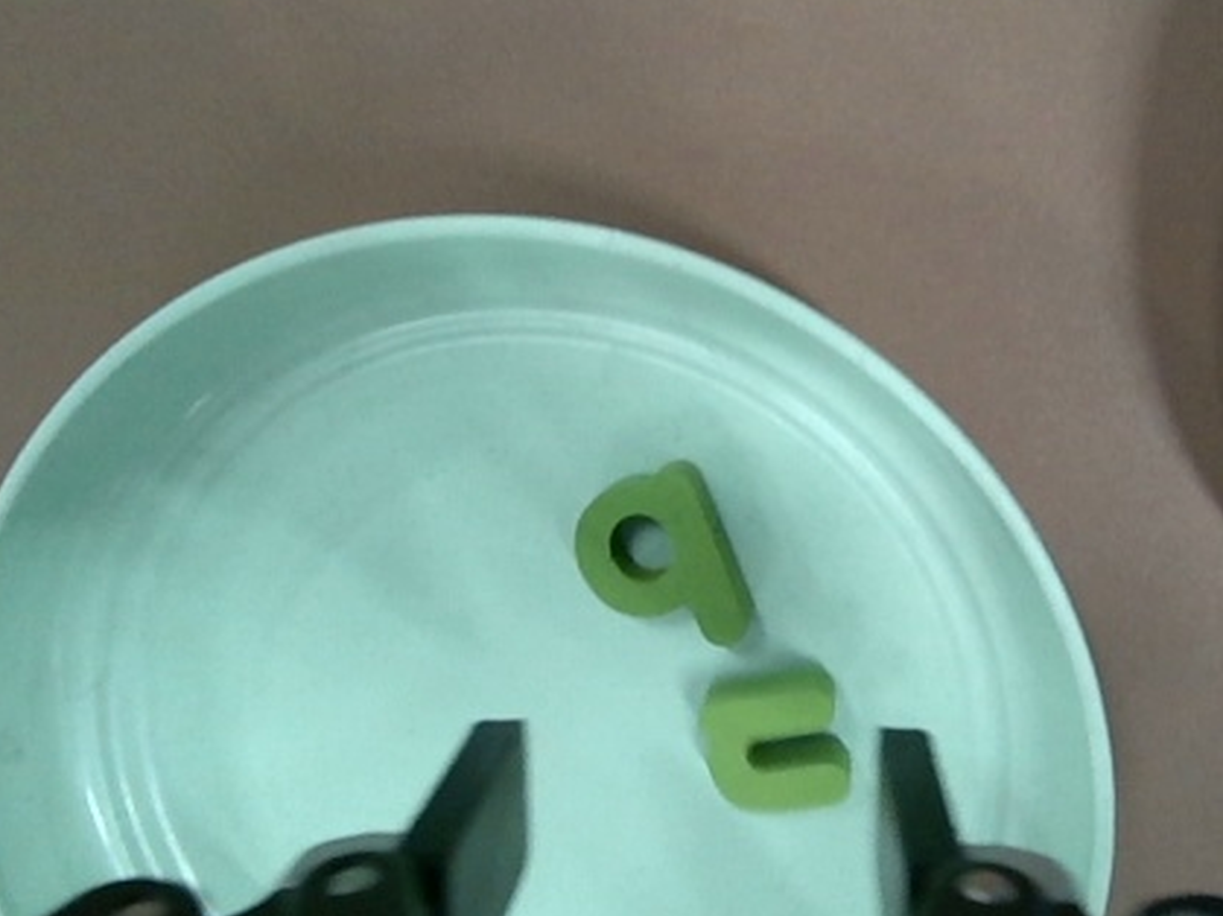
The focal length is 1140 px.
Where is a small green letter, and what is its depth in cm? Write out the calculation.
Position in the image: (666, 509)
Opposite edges: (597, 594), (727, 541)
Apparent span = √((727 - 597)² + (594 - 541)²) = 140 px
Actual span ≈ 2.5 cm
Depth = focal length × actual span / apparent span = 1140 × 2.5 / 140 = 20.4 cm
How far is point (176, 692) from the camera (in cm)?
20.8
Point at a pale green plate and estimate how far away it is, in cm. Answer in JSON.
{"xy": [272, 561], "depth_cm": 20.4}
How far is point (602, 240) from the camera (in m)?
0.17
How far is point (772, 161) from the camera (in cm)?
19.1
